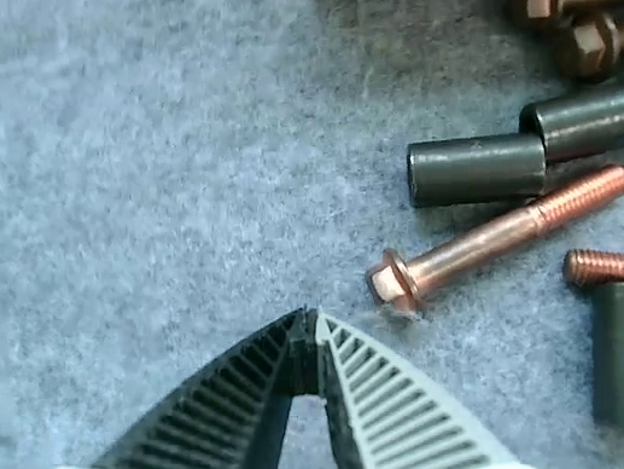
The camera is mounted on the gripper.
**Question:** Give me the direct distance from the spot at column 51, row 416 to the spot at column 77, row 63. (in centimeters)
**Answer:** The distance of the spot at column 51, row 416 from the spot at column 77, row 63 is about 10.6 cm.

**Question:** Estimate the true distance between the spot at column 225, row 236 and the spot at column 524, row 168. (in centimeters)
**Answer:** Measured point to point, the spot at column 225, row 236 and the spot at column 524, row 168 are 8.2 cm apart.

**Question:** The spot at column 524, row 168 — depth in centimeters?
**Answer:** Looking through the camera, the spot at column 524, row 168 is about 13.4 cm away.

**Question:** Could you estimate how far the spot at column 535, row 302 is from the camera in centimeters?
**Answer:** The distance from the camera to the spot at column 535, row 302 is 13.9 cm.

